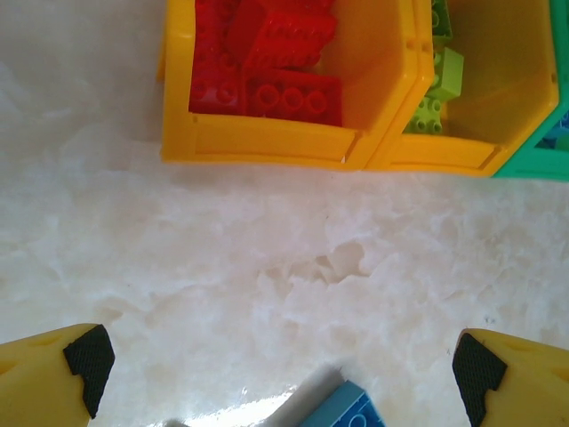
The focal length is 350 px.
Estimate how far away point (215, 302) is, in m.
0.208
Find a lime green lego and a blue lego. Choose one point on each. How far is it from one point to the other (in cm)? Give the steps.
Lime green lego: pixel (445, 89), depth ≈ 24.8 cm
Blue lego: pixel (348, 408), depth ≈ 21.3 cm
Offset in the image plane ≈ 22.2 cm
Depth offset = 24.8 − 21.3 = 3.5 cm
Distance = √(offset in the image plane² + depth offset²) = √(22.2² + 3.5²) = 22.5 cm
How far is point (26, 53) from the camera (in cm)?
17.6
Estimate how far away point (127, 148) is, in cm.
19.3
